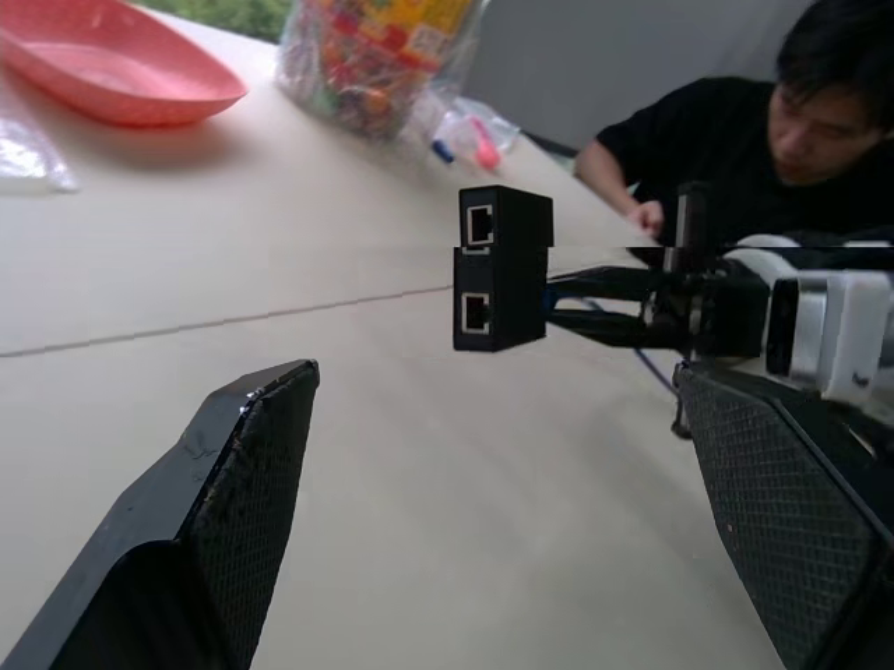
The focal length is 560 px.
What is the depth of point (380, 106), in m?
0.506
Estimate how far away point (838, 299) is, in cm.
19.2
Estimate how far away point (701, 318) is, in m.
0.238
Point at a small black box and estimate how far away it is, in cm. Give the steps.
Position in the image: (497, 215)
Endpoints: (507, 187), (507, 246)
Size in the image = 246 - 187 = 59 px
True size ≈ 2.0 cm
Distance from the camera = focal length * true size / size in the image = 560 * 2.0 / 59 = 19.0 cm
